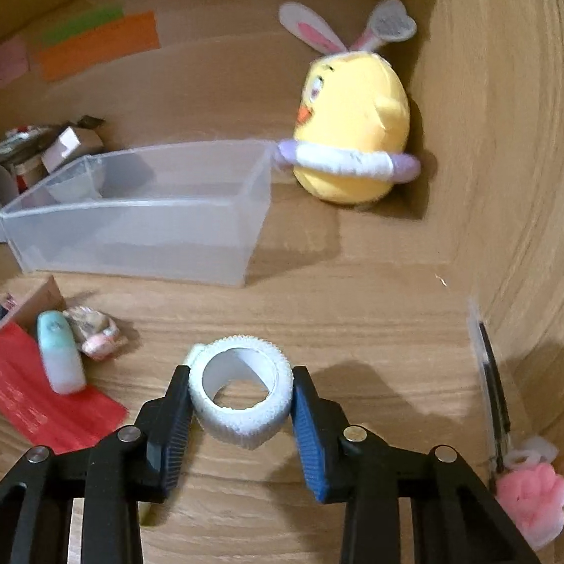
**Say the depth of the white tape roll at 223,361. Measure in metres. No need to be exact. Tell me briefly.**
Maybe 0.12 m.

**Say the depth of the red packet. Measure in metres. No need to be exact. Tell me briefly.**
Maybe 0.16 m.

**Say the depth of the yellow plush chick at 353,105. Measure in metres. No need to be exact. Tell me briefly.**
Maybe 0.23 m.

**0.08 m of clearance, enough for the white tape roll at 223,361?**
Yes

